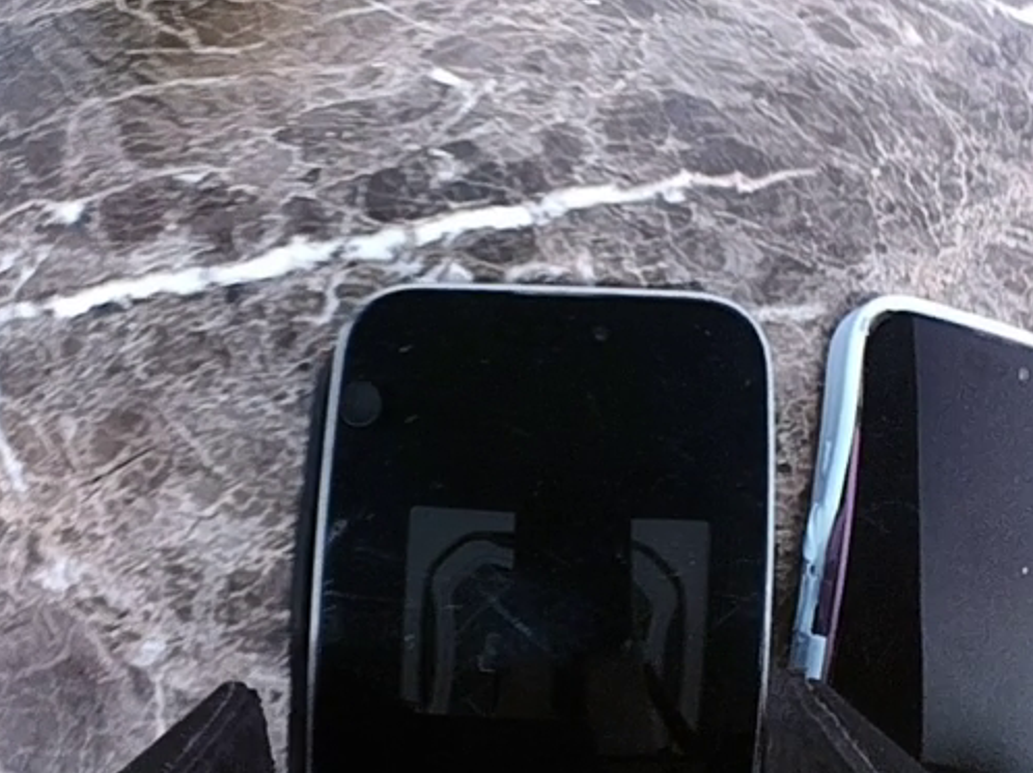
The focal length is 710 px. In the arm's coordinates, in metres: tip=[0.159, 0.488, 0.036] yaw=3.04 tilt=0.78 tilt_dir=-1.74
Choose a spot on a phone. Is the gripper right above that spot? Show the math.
Phone: at (538, 573)
Going straight down, the gripper lands at: (518, 721)
Gap right in the picture ≈ 0.003 m
Gap up in the picture ≈ 0.023 m
Picture right, in the arm's axes = (cos(yaw), sin(yaw)) = (cos(3.04), sin(3.04)) = (-0.995, 0.101)
Picture up, in the arm's axes = (-sin(yaw), cos(yaw)) = (-0.101, -0.995)
Move = gap right × picture right + gap up × picture up = 0.003 × (-0.995, 0.101) + 0.023 × (-0.101, -0.995) = (-0.005, -0.023) m
New position = tip + move = (0.159, 0.488) + (-0.005, -0.023) = (0.154, 0.465) m
Distance to move = √((-0.005)² + (-0.023)²) = 0.024 m
Lined up (within 0.02 m)? 0.024 ≥ 0.02, so no
